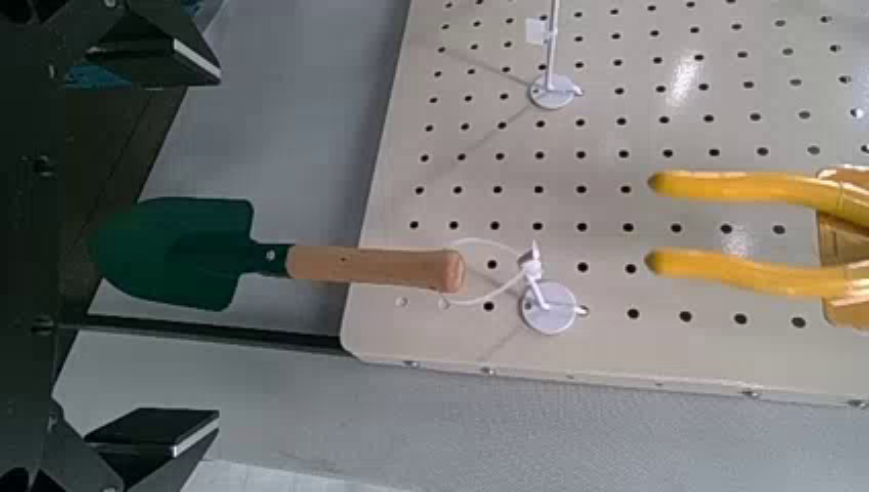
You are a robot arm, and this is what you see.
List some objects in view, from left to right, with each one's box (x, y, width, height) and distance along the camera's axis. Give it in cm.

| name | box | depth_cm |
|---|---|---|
| green garden trowel | [88, 197, 377, 115] | 23.5 |
| white pegboard | [342, 0, 527, 404] | 32.3 |
| white metal hook | [527, 0, 55, 111] | 34.2 |

